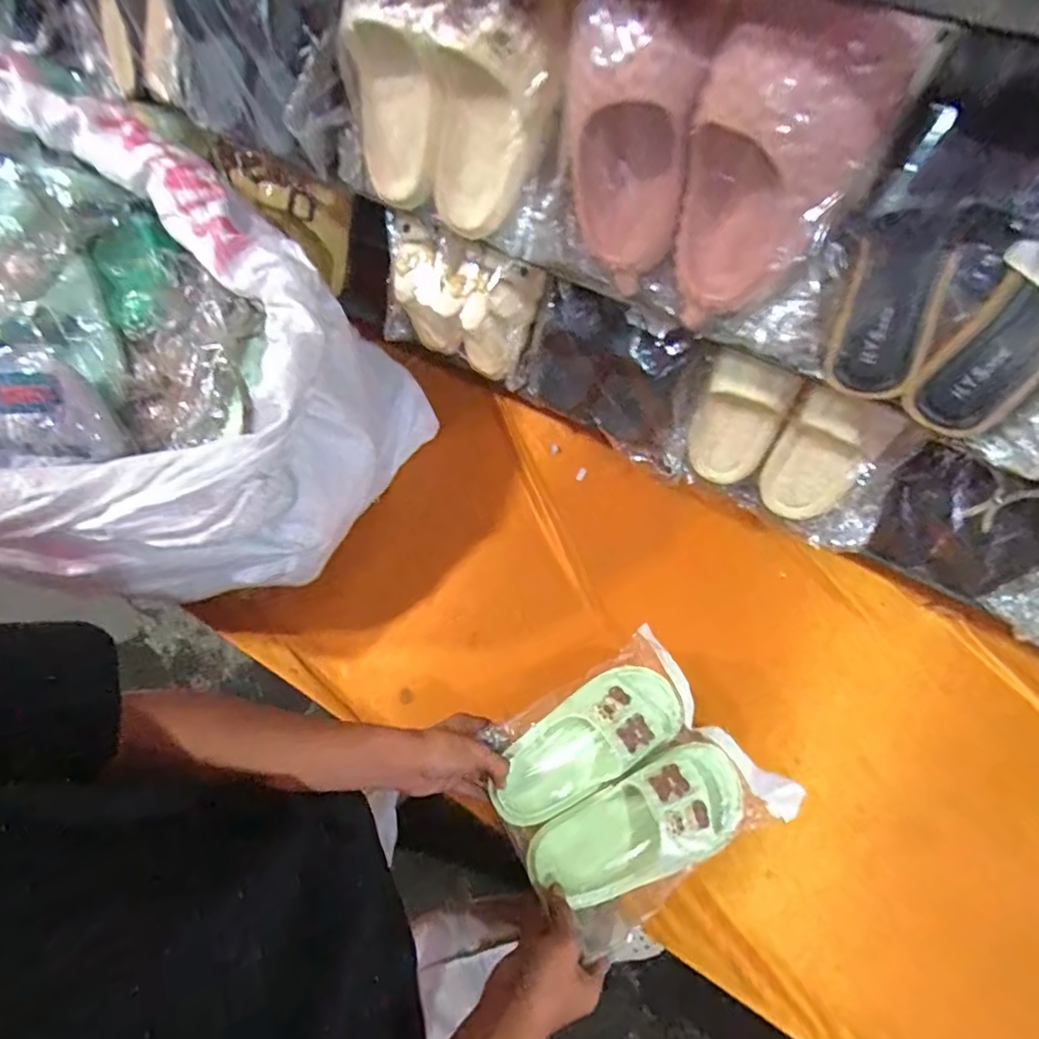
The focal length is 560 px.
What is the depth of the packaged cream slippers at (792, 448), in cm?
63.6
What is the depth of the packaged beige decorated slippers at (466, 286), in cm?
73.5
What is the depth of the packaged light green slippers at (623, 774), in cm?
58.8
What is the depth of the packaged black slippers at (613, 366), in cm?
68.4
